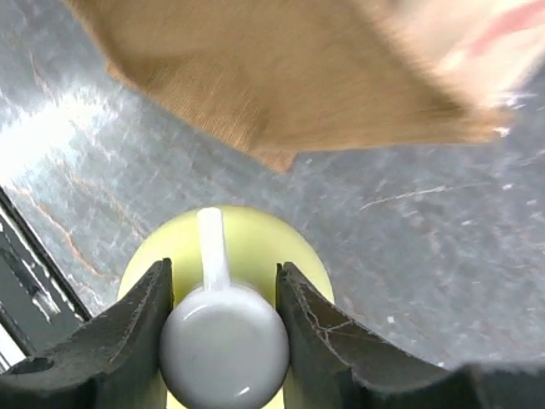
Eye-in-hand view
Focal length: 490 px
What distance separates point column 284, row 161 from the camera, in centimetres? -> ~36.7 cm
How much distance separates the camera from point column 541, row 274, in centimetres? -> ~42.4 cm
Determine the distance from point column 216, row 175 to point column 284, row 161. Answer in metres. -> ~0.052 m
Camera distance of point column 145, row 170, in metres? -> ~0.347 m
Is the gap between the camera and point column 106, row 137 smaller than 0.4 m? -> yes
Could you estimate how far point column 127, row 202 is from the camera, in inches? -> ~13.6 in
